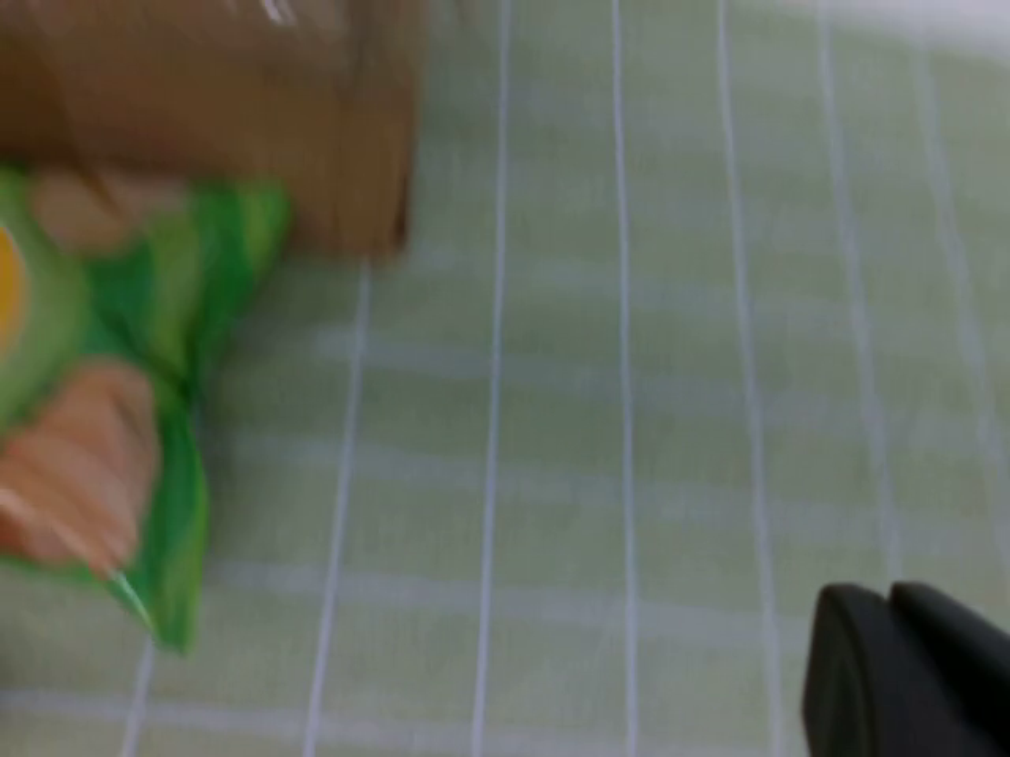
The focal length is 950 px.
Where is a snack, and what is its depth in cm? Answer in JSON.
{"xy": [131, 272], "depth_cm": 26.4}
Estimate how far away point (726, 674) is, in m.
0.311
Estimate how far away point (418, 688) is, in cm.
28.8
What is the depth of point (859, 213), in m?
0.406
